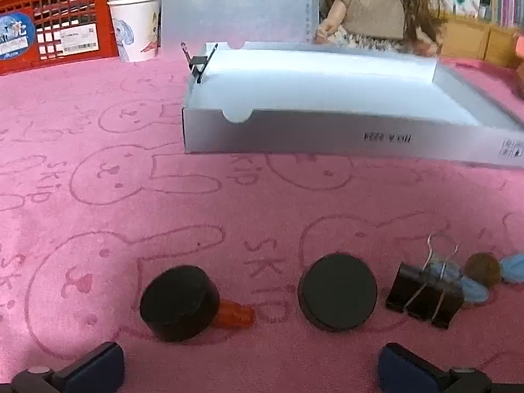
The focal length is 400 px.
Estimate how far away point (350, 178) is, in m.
0.26
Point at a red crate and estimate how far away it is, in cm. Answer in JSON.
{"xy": [69, 2], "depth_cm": 46.4}
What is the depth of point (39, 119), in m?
0.34
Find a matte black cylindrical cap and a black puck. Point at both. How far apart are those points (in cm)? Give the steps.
Matte black cylindrical cap: pixel (180, 304), depth: about 16.0 cm
Black puck: pixel (337, 292), depth: about 16.4 cm
Difference across the image: about 6.5 cm
Depth difference = 16.4 - 16.0 = 0.4 cm
Distance = sqrt(difference across the image^2 + depth difference^2) = sqrt(6.5^2 + 0.4^2) = 6.5 cm
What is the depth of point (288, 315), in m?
0.18
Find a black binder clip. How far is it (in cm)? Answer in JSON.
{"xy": [426, 294], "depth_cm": 16.4}
